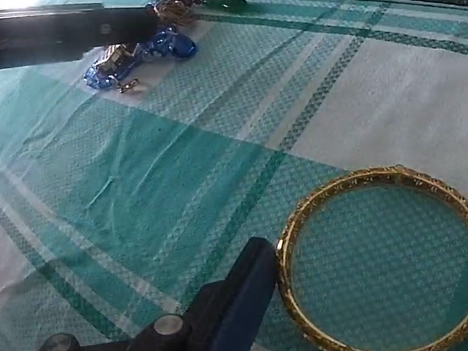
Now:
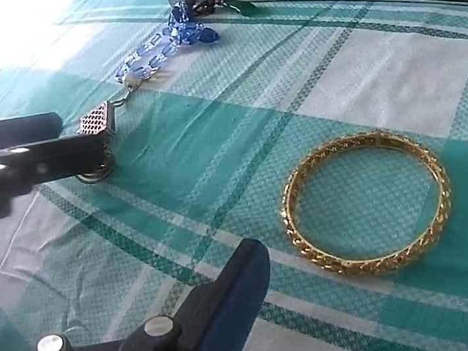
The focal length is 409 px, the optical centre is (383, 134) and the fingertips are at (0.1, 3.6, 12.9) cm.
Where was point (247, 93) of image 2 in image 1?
[230, 119]
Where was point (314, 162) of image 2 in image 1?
[316, 205]
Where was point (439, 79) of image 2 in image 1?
out of view
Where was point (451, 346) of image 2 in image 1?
out of view
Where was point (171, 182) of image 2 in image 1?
[135, 234]
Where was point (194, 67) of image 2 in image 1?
[170, 78]
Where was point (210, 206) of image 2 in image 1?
[180, 276]
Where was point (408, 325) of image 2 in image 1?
out of view
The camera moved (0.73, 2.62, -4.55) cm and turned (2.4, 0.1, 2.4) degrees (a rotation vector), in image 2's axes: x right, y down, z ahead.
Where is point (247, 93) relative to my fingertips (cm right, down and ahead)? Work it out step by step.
In image 1: (230, 119)
Lens distortion: small
Without the rotation = (230, 119) rotated by (-2.4, -0.1, -2.4) degrees = (229, 143)
Parallax in y = 143 − 93 = 50 px
Pixels from centre = 143 − 134 = 9 px
Depth = (focal length × move down − pixels from centre × move ahead) ÷ parallax = (409 × 2.62 − 9 × (-4.55)) ÷ 50 = (1071.58 − (-40.95)) ÷ 50 = 1112.53 ÷ 50 = 22.3 cm
Right of the camera ≈ -7.7 cm
Down from the camera ≈ -2.3 cm
From the fingertips = (right, down, depth) − fingertips = (-7.7, -2.3, 22.3) − (0.1, 3.6, 12.9) = (-7.8, -5.9, 9.4) cm
Between the fingers? no
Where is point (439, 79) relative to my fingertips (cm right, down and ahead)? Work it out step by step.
In image 1: out of view, so can't triangulate
Depth ≈ 20.7 cm
Right of the camera = (x − centre x) × depth ÷ focal length = (439 − 383) × 20.7 ÷ 409 = 2.8 cm
Down from the camera = (y − centre y) × depth ÷ focal length = (79 − 134) × 20.7 ÷ 409 = -2.8 cm
From the fingertips = (right, down, depth) − fingertips = (2.8, -2.8, 20.7) − (0.1, 3.6, 12.9) = (2.7, -6.4, 7.8) cm
Between the fingers? no
